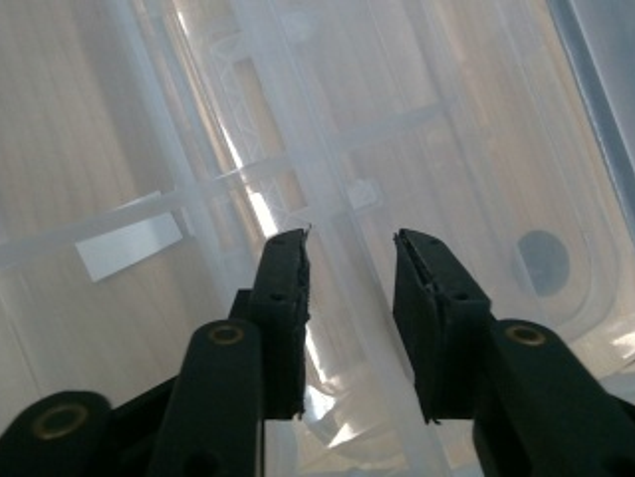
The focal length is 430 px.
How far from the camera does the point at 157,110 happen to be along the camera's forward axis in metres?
0.248

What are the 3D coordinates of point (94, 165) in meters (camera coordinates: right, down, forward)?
(-0.123, -0.040, 0.236)

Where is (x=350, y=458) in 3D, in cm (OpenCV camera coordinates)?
(2.0, 13.3, 26.1)

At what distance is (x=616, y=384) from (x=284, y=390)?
333 millimetres

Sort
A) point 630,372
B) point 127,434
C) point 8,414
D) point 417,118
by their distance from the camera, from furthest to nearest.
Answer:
point 630,372
point 417,118
point 8,414
point 127,434

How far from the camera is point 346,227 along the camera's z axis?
274 millimetres

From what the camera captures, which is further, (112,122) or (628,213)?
(628,213)

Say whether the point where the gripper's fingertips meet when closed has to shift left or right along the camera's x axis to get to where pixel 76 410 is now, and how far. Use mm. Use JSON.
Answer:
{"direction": "left", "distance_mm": 42}

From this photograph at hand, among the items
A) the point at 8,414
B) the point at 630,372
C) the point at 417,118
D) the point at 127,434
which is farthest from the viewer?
the point at 630,372

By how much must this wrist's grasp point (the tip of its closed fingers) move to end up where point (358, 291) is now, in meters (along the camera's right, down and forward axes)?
(0.017, 0.027, 0.160)

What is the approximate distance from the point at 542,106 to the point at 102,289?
0.328 m

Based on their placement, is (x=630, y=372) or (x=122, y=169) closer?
(x=122, y=169)

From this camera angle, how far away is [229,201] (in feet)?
0.837

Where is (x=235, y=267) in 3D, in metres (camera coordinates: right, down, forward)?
(-0.048, 0.017, 0.252)

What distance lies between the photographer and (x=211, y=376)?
6.2cm

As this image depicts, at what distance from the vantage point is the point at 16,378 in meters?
0.218

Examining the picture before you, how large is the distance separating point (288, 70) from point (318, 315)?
0.154m

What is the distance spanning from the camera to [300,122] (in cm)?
27.2

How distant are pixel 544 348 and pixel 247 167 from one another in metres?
0.216

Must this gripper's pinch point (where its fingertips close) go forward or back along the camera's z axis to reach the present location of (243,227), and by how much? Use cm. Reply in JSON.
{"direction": "forward", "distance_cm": 14.3}

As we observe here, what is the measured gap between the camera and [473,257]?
0.977ft

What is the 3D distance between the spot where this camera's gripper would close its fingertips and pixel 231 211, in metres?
0.156

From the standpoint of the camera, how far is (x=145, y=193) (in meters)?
0.242

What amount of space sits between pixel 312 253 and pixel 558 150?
0.210 metres

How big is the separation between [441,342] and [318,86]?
0.762 ft

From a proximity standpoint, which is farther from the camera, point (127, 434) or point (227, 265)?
point (227, 265)

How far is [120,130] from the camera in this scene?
24.1 cm
